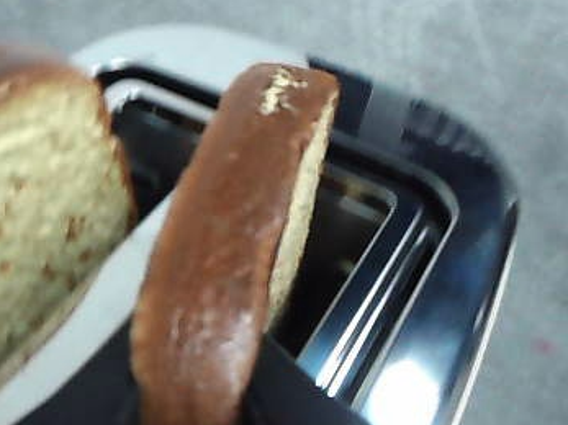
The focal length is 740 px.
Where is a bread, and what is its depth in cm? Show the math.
Location: (225, 277)
Endpoints: (138, 296), (267, 329)
Apparent span = sqrt((267 - 138)^2 + (329 - 296)^2) = 133 px
Actual span: about 1.7 cm
Depth = focal length * actual span / apparent span = 740 * 1.7 / 133 = 9.5 cm
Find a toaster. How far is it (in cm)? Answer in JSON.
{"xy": [457, 277], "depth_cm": 18.6}
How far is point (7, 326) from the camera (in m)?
0.183
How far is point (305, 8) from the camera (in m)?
0.667
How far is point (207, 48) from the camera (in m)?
0.263
